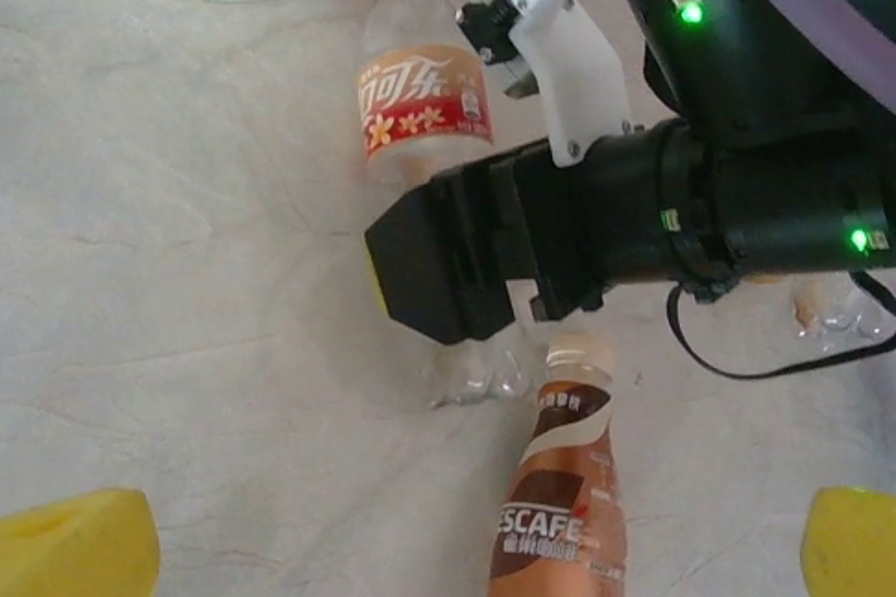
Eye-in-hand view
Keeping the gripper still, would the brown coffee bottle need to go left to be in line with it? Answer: Yes
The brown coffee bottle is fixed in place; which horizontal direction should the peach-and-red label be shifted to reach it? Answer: Right
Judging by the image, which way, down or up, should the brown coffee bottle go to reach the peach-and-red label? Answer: Up
